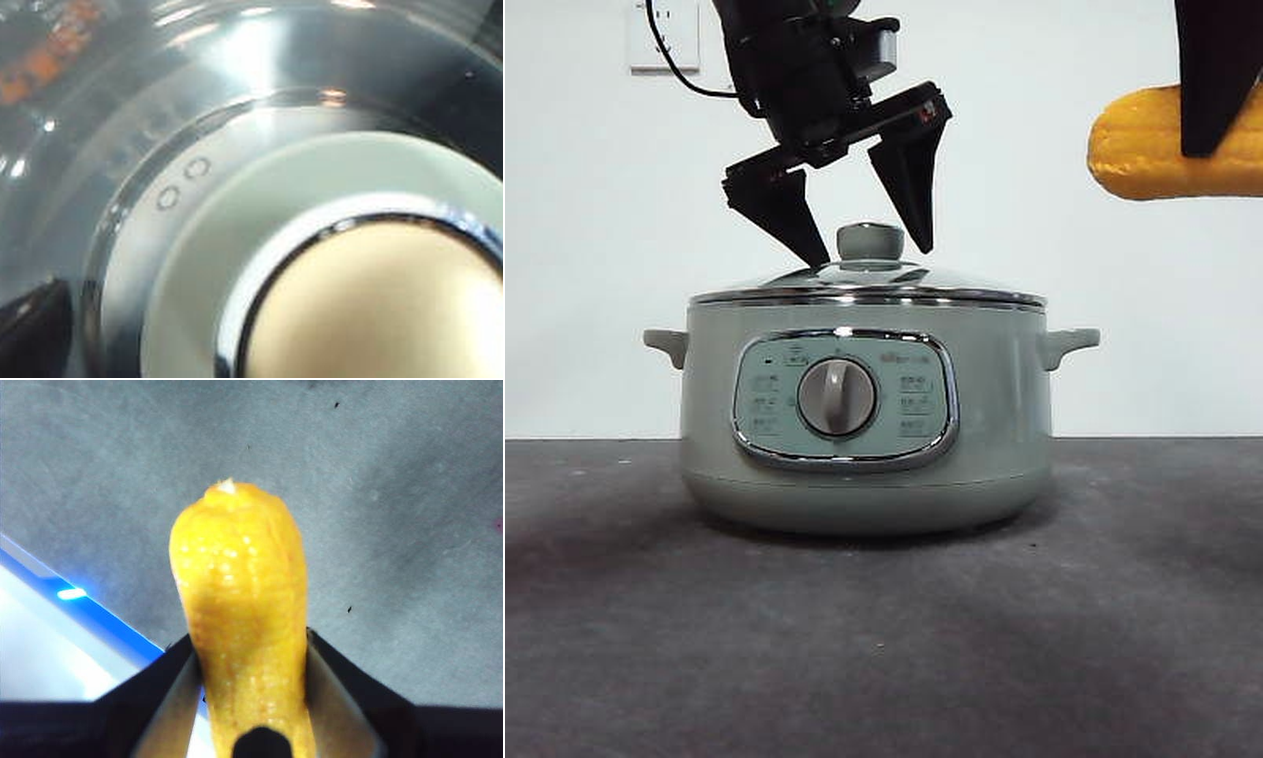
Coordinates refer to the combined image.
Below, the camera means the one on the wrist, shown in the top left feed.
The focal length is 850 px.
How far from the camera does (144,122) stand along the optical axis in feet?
0.604

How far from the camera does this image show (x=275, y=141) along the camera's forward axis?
6.91 inches

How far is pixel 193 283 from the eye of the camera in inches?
5.09

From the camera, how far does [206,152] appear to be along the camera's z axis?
0.578 ft

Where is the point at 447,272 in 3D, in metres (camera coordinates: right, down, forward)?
(0.026, 0.011, 0.113)

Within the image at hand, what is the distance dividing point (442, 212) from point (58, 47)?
97 millimetres

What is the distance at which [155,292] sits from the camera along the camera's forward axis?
13.5 cm

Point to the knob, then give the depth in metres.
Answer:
(384, 363), 0.112 metres

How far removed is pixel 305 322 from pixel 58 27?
0.307 feet

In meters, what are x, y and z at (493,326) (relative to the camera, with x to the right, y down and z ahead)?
(0.032, 0.018, 0.112)

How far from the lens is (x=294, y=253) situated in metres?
0.115

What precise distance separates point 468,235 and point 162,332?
0.049m

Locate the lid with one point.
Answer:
(365, 19)

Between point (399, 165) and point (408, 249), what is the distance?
0.017 m

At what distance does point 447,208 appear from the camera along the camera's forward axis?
11.5 centimetres

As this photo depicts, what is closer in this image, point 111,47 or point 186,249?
point 186,249

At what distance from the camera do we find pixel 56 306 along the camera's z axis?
127 millimetres
